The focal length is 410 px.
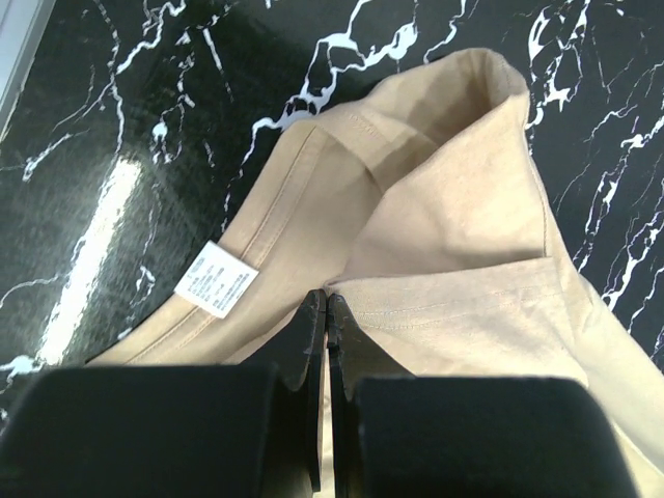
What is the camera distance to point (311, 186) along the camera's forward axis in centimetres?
21.2

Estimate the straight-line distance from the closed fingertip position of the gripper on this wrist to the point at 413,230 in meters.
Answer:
0.091

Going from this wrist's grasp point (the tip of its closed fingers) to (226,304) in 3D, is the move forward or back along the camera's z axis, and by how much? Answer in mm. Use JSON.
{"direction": "forward", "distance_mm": 67}

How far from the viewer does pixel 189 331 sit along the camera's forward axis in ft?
0.695

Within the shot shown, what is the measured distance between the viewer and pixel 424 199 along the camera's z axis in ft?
0.713

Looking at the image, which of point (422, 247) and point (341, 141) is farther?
point (422, 247)

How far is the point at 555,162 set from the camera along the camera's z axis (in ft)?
0.867

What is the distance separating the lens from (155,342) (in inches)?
8.19

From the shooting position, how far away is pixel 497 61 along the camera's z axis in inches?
8.01

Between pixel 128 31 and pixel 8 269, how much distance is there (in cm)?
11.8

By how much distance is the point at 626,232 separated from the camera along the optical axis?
0.996 ft

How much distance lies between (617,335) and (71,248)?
387mm

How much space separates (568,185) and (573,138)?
0.031 metres

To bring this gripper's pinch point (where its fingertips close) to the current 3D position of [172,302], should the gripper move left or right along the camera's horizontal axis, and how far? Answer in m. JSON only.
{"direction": "left", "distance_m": 0.080}

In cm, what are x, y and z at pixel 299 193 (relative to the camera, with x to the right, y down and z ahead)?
(-1.8, -3.1, 21.2)

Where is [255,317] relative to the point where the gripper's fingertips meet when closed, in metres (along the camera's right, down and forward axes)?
(-0.041, 0.017, 0.076)

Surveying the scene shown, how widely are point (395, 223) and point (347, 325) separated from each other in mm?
119

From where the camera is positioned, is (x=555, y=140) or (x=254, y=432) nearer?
(x=254, y=432)

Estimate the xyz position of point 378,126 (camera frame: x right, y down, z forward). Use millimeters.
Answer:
(23, -64, 205)

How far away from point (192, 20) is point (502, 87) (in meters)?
0.152

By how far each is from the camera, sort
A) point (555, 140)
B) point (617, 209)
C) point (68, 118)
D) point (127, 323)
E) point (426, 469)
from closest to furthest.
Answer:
point (426, 469), point (68, 118), point (127, 323), point (555, 140), point (617, 209)

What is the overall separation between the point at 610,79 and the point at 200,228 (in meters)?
0.274

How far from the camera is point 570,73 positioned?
250 mm

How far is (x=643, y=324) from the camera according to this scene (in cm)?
34.0

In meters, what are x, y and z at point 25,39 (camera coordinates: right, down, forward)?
(-0.125, -0.086, 0.162)

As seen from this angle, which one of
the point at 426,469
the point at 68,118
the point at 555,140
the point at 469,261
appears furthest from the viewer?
the point at 555,140

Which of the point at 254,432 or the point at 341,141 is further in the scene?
the point at 341,141
